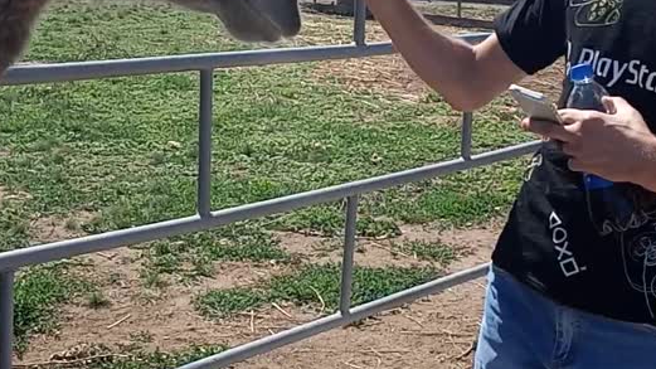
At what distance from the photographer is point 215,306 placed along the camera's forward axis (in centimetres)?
472

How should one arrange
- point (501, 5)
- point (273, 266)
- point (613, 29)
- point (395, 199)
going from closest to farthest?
point (613, 29)
point (273, 266)
point (395, 199)
point (501, 5)

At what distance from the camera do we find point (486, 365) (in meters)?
2.30

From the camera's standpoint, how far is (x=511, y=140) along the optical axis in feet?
26.7

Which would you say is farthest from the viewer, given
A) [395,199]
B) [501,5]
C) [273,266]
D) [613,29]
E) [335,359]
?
[501,5]

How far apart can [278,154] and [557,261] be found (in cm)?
519

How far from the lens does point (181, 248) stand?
5338 mm

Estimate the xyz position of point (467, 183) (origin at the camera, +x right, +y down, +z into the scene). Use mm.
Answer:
(821, -7, 6958)

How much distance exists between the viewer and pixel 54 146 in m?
6.93

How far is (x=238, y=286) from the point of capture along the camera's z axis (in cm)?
498

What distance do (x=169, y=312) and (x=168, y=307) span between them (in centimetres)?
5

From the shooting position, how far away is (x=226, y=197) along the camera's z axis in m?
6.09

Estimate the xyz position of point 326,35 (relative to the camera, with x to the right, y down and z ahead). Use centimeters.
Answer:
(-1, -157, 1246)

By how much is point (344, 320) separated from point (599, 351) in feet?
5.89

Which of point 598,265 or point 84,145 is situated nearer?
point 598,265

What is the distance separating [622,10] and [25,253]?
1.48 meters

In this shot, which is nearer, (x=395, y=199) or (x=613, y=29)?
(x=613, y=29)

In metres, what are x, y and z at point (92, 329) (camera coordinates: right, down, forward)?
(-0.88, 0.54, 4.39)

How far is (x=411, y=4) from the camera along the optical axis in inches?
96.0

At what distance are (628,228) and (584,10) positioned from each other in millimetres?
392

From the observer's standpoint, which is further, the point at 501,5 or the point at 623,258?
the point at 501,5

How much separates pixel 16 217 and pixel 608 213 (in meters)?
3.94

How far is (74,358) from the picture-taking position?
411 cm
